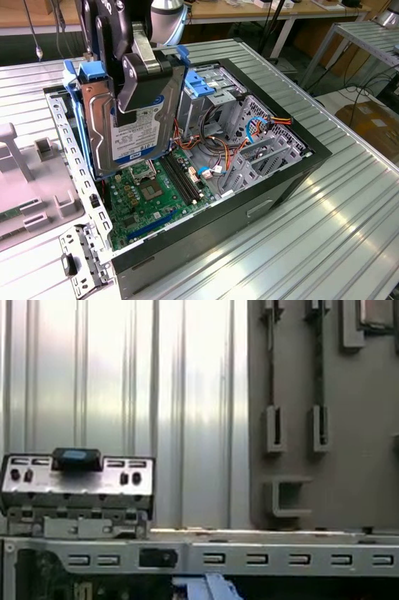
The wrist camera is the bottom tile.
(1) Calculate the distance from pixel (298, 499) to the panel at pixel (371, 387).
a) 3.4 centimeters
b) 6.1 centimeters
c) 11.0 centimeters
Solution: c
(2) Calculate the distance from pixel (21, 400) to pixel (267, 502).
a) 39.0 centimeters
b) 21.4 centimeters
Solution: b
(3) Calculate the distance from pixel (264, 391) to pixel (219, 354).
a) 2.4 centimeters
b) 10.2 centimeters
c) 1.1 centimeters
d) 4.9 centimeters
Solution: d
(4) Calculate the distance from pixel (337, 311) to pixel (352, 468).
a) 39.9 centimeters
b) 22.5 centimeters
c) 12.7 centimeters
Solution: c
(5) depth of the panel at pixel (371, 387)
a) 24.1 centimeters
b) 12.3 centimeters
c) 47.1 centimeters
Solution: c
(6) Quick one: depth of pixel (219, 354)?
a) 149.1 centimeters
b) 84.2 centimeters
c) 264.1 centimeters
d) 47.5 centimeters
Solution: d
